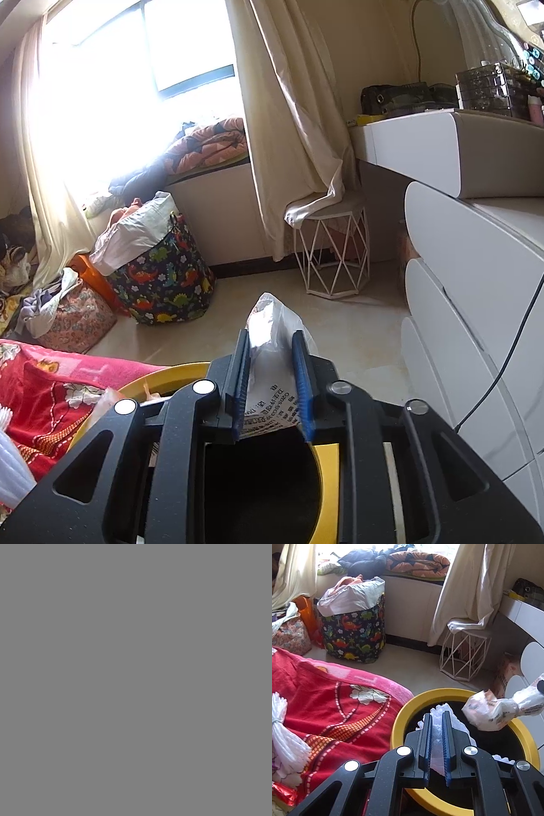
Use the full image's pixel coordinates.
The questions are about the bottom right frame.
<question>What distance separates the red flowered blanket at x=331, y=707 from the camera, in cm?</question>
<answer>About 28.5 cm from the camera.</answer>
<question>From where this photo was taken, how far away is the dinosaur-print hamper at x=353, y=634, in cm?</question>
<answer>It's roughly 109.4 cm from the lens.</answer>
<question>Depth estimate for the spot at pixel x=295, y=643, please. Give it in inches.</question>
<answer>Maybe 44.4 in.</answer>
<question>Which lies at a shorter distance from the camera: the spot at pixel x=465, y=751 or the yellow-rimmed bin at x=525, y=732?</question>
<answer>The spot at pixel x=465, y=751 is the nearer one.</answer>
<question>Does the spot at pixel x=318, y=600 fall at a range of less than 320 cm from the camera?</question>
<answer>Yes</answer>
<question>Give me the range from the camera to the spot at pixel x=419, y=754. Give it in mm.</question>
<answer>Maybe 78 mm.</answer>
